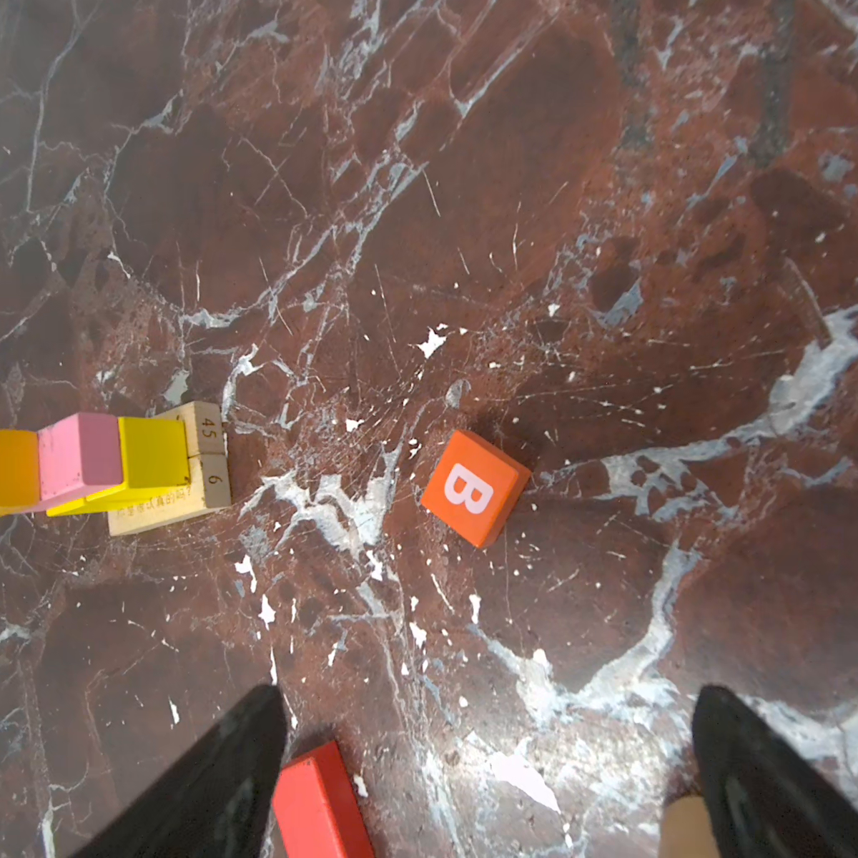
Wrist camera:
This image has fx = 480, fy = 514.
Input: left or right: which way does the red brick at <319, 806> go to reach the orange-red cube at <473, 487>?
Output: right
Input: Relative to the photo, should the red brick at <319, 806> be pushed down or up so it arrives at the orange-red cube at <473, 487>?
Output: up
